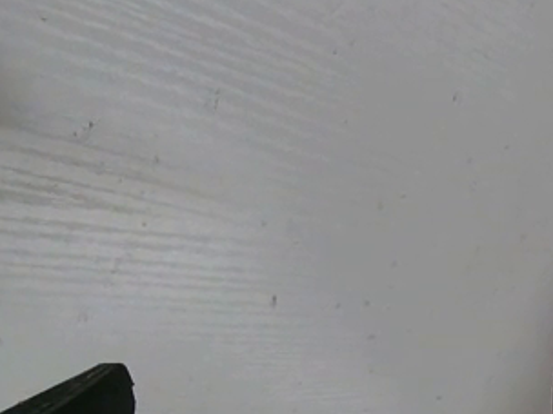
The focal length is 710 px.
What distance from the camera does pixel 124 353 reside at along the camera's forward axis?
231mm

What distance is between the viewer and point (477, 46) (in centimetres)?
23.7

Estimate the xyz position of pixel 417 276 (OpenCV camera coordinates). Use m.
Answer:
(0.056, 0.028, 0.281)

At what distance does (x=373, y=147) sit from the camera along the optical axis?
23.7 cm

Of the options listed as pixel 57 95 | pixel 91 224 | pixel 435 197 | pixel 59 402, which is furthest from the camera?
pixel 435 197

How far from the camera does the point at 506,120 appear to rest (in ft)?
0.85

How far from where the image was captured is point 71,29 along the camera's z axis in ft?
0.58

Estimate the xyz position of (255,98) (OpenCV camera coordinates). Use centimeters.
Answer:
(-0.5, -3.0, 20.8)

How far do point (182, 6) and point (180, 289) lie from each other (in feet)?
0.28

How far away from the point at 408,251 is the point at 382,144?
52 millimetres

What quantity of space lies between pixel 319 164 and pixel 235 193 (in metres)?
0.03

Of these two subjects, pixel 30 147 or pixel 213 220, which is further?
pixel 213 220

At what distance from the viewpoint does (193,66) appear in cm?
19.5

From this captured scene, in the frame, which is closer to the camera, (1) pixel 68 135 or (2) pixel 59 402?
(2) pixel 59 402

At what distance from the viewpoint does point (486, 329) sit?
32.5 centimetres

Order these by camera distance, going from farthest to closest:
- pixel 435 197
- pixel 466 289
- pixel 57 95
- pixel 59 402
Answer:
pixel 466 289
pixel 435 197
pixel 57 95
pixel 59 402

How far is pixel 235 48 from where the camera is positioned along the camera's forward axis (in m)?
0.20

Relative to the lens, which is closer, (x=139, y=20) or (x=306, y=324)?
(x=139, y=20)

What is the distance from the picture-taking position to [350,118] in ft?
0.74

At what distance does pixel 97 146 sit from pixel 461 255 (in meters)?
0.16

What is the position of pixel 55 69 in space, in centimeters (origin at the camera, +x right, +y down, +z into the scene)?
(-5.1, -3.2, 18.0)

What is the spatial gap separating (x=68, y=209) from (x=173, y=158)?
0.102 ft
